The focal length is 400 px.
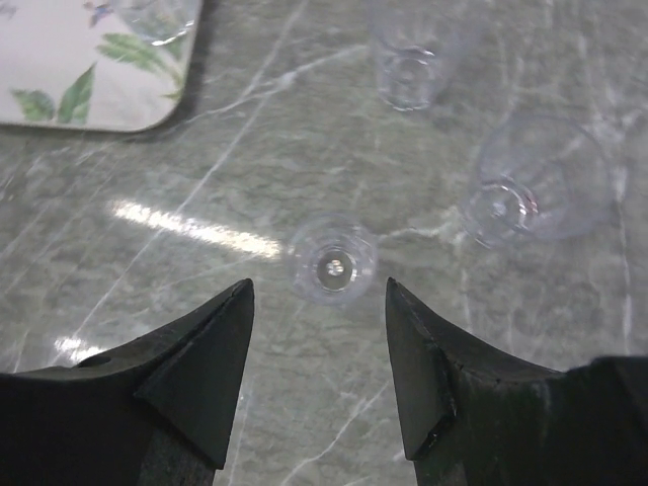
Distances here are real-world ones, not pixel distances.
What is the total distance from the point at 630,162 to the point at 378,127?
21.9cm

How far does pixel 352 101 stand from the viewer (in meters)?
0.367

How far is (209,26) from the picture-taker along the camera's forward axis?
1.290ft

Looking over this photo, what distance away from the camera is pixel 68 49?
0.391 meters

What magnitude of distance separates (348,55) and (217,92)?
0.130m

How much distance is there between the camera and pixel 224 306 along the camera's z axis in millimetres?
113

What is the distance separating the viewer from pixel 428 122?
358mm

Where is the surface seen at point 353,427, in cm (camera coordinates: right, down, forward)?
(1.7, 14.7, 31.2)

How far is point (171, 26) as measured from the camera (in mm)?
389

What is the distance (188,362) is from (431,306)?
0.268 m

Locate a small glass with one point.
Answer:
(332, 261)

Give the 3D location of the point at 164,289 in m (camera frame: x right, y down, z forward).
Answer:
(-0.145, 0.042, 0.344)

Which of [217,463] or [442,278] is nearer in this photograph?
[217,463]

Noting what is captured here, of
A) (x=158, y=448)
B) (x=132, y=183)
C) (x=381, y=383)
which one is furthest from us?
(x=132, y=183)

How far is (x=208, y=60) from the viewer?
386 mm

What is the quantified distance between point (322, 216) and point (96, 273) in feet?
0.679

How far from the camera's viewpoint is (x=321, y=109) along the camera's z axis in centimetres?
36.7

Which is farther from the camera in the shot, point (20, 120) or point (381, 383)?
point (20, 120)
